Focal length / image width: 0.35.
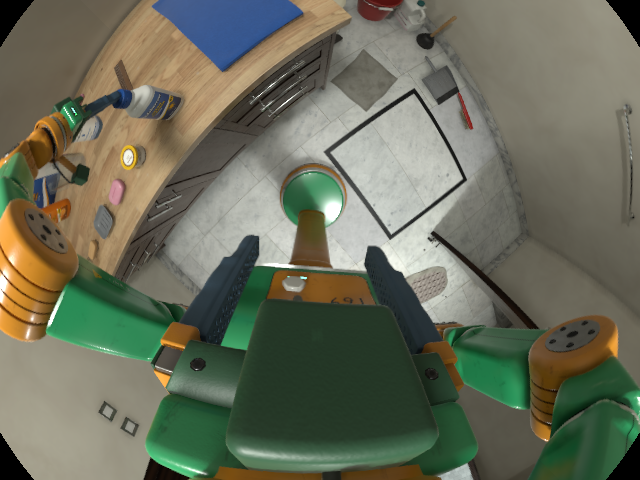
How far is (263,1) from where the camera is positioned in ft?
1.039

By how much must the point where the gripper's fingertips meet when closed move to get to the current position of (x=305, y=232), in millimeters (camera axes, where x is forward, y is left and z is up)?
(799, 57, 40)

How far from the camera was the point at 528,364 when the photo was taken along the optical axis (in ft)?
0.308

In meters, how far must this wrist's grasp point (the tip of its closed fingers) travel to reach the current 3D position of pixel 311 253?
0.620

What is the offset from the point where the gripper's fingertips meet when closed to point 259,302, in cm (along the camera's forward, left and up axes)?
(7.6, 6.4, -6.3)

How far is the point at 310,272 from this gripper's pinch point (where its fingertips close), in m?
0.165

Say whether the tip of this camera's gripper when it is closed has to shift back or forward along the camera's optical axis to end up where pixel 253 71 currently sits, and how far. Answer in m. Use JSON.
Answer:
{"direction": "forward", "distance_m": 0.249}

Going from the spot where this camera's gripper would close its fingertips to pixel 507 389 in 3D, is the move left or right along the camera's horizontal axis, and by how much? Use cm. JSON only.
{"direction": "right", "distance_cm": 15.5}

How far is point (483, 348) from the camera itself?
0.151 metres

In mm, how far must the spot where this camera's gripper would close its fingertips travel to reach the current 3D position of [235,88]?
499

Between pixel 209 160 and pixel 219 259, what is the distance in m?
0.955

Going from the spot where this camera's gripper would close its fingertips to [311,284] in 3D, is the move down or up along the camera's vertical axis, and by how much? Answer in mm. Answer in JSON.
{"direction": "down", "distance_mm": 52}

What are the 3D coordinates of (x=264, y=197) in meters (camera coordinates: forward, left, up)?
(1.451, 0.370, 0.283)

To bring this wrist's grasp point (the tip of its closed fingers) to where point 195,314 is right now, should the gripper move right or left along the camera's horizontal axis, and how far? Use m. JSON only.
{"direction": "left", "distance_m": 0.045}

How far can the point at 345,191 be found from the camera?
1344mm

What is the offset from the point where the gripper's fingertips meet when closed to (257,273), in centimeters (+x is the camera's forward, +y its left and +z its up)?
(14.3, 8.4, -4.0)

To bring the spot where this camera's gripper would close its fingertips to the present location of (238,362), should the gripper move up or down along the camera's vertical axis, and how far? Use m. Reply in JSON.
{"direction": "down", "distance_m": 0.026}

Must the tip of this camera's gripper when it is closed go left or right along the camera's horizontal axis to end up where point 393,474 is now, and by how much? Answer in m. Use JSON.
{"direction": "right", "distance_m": 0.019}

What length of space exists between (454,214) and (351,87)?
118.8 centimetres

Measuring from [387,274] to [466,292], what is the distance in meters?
2.259
